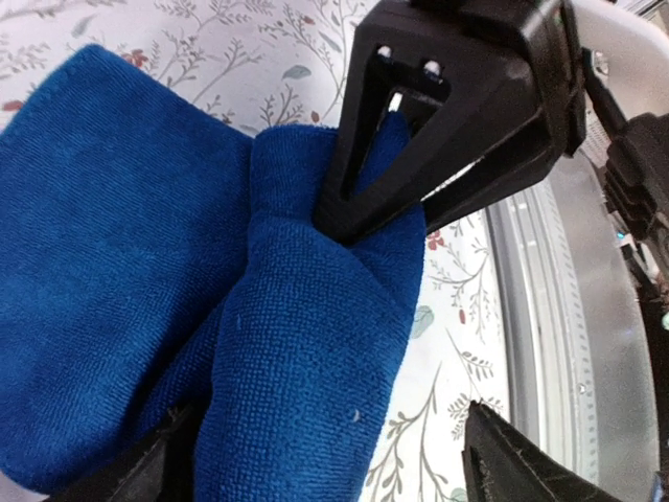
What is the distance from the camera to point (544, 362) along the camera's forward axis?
22.3 cm

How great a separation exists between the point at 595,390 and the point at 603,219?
16.77 inches

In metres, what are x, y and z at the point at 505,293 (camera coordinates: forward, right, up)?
(0.224, 0.120, -0.033)

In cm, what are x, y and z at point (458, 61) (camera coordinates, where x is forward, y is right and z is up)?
(7.9, 3.2, 4.7)

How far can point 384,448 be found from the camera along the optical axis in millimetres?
130

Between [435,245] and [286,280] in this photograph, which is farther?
[435,245]

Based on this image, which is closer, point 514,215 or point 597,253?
point 514,215

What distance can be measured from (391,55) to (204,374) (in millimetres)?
109

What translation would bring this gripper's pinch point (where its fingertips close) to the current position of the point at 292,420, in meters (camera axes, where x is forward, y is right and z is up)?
(-0.024, -0.009, 0.015)

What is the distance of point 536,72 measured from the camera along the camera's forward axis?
70 mm

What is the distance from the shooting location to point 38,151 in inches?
3.57

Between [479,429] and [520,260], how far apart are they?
20.5cm

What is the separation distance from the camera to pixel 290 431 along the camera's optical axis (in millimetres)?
68

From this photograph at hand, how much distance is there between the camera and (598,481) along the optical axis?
0.221 m

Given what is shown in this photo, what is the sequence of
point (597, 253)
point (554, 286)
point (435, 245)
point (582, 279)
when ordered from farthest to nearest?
point (597, 253), point (582, 279), point (554, 286), point (435, 245)

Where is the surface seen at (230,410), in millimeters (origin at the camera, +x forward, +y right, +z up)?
(69, -22, -35)

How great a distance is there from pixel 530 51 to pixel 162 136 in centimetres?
12.5

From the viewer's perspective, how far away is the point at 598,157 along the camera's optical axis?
2.167ft

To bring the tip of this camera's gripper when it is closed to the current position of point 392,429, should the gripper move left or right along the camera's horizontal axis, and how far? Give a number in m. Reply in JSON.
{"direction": "right", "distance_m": 0.025}

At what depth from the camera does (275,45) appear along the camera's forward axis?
0.194 metres

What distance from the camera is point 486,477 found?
77 millimetres

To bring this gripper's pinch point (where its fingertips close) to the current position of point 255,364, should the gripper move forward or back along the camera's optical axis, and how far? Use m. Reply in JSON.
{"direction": "back", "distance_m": 0.019}

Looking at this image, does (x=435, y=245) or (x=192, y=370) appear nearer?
(x=192, y=370)

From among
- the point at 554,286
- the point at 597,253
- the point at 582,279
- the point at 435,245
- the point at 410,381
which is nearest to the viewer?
the point at 410,381

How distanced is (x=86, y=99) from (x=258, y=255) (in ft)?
0.307

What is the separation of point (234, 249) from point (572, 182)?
553 mm

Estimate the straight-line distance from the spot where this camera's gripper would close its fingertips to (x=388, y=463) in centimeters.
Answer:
5.7
